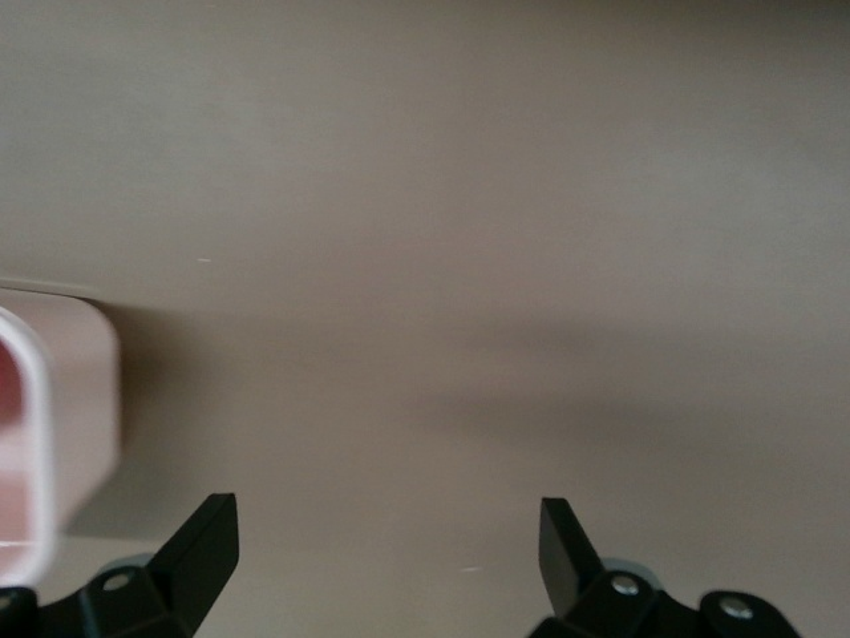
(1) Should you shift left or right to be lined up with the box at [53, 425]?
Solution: Left
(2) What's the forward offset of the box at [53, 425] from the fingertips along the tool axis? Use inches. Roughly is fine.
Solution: Roughly 8 inches
